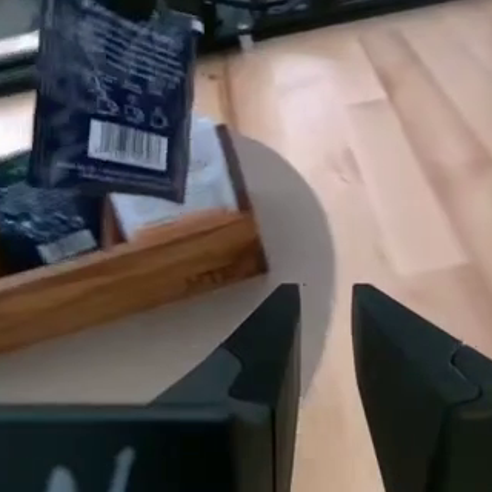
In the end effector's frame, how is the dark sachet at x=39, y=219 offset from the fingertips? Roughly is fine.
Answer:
15 cm to the left, then 4 cm down, then 18 cm forward
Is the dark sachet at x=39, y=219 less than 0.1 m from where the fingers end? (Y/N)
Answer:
N
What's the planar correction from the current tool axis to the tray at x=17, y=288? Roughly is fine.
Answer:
15 cm to the left, then 7 cm down
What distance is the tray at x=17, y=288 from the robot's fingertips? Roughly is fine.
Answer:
Approximately 21 cm
